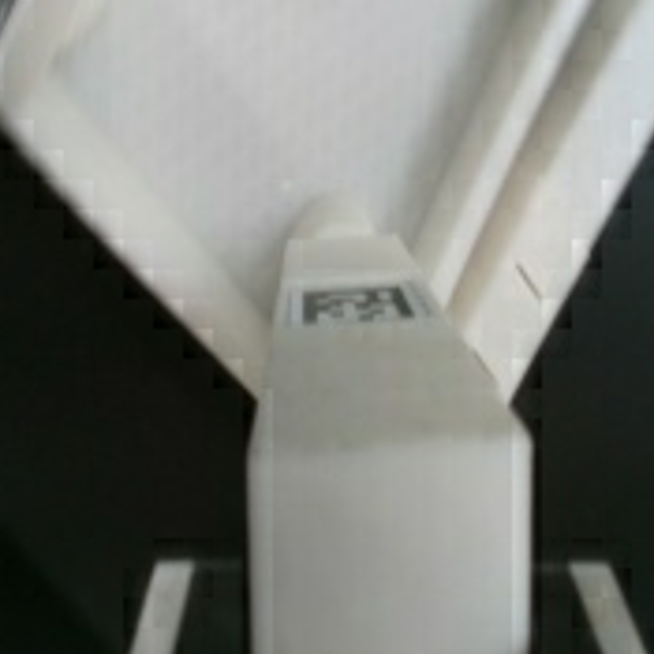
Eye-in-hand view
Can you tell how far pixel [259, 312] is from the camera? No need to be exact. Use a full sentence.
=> The depth of pixel [259, 312] is 198 millimeters.
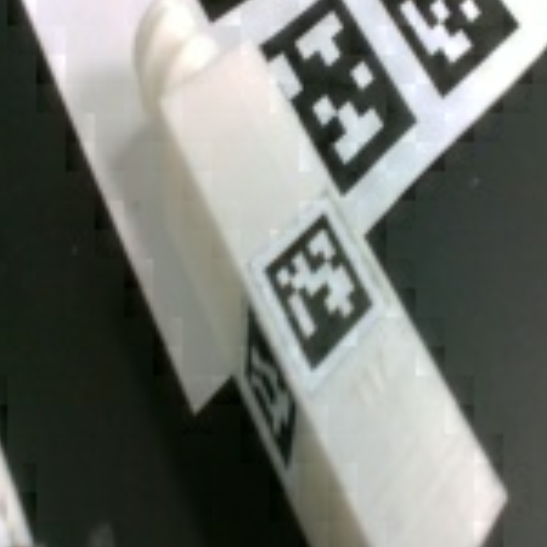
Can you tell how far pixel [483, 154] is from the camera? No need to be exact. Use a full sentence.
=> The depth of pixel [483, 154] is 204 millimeters.
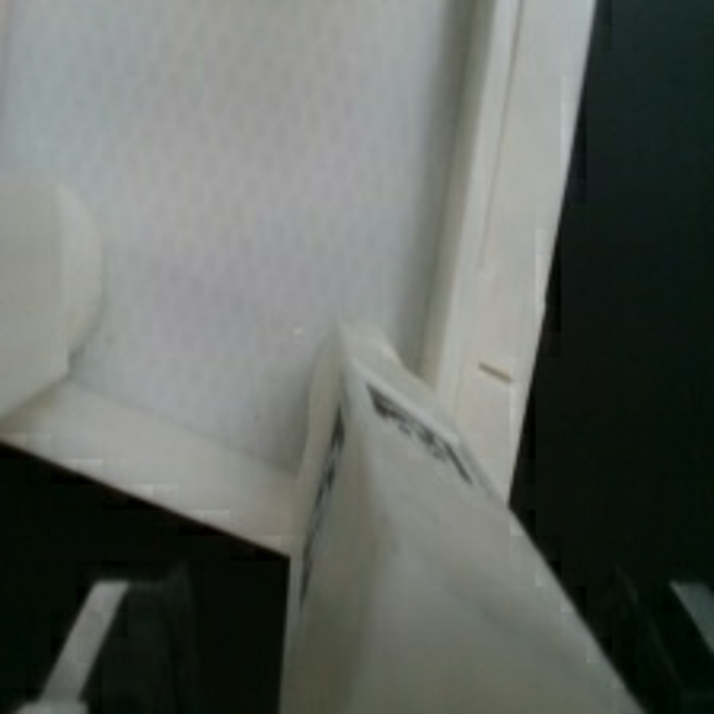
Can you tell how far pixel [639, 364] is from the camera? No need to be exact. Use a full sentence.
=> The depth of pixel [639, 364] is 186 millimeters.
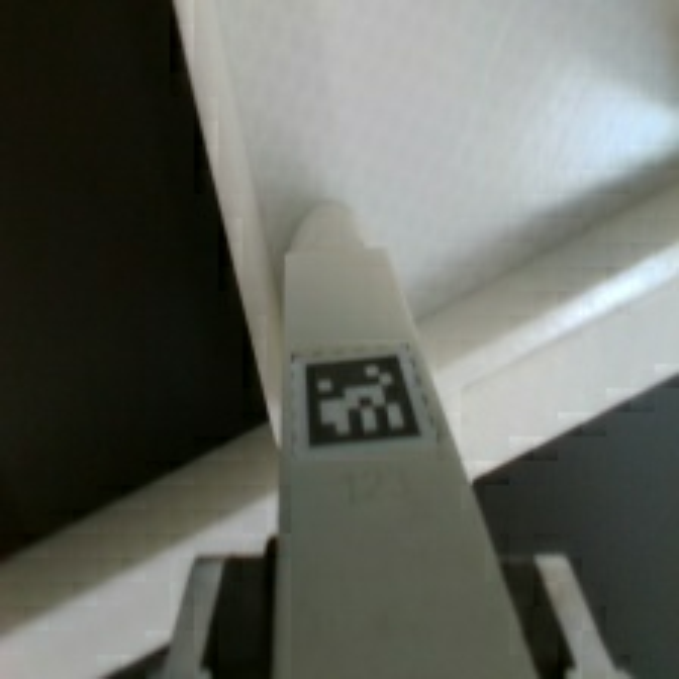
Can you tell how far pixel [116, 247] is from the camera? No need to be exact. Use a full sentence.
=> The depth of pixel [116, 247] is 168 millimeters.
